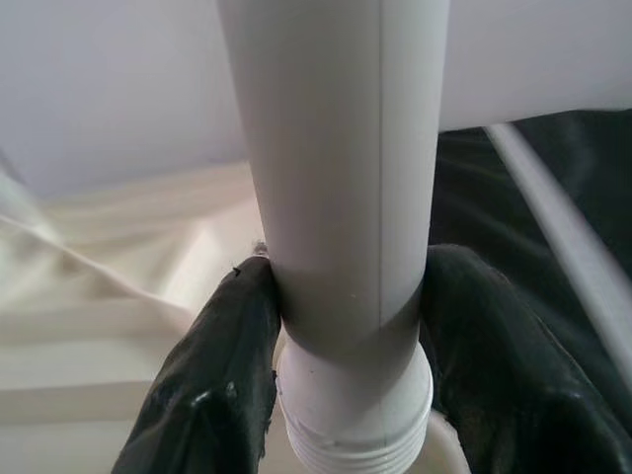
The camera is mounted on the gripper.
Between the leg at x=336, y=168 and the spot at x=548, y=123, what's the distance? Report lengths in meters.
0.477 m
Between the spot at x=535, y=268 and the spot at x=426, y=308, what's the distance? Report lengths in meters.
0.225 m
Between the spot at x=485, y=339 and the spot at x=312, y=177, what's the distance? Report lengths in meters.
0.038 m
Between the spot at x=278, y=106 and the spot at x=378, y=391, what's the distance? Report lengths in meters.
0.063 m
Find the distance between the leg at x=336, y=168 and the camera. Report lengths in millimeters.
64 mm
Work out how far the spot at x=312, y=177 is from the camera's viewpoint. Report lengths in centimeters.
6.5 cm
